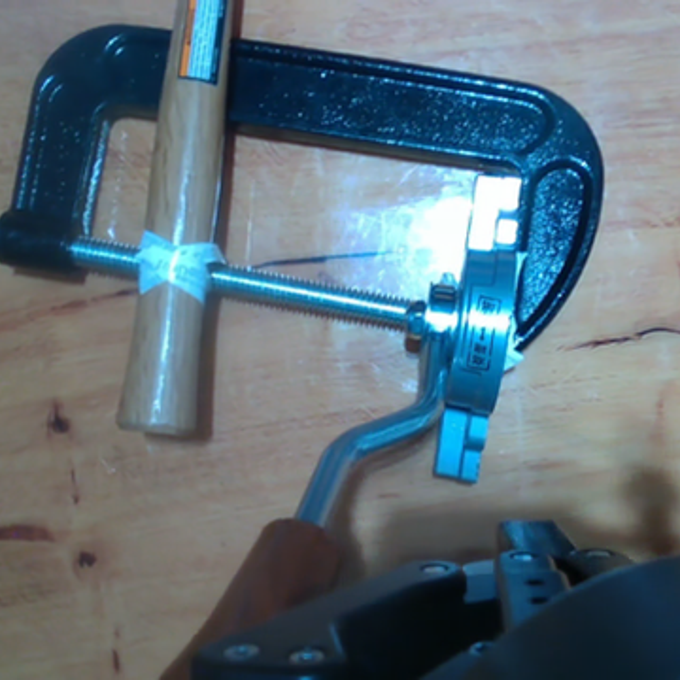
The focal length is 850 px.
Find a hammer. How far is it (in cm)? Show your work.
Position in the image: (155, 412)
Edges: (148, 211), (216, 220)
Size in pixels = √((216 − 148)² + (220 − 211)²) = 69 px
Physical size ≈ 3.2 cm
Distance from the camera = focal length × physical size / size in pixels = 850 × 3.2 / 69 = 39.4 cm
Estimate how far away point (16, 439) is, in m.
0.456
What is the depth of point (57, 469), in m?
0.454
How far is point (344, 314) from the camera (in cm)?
43.3
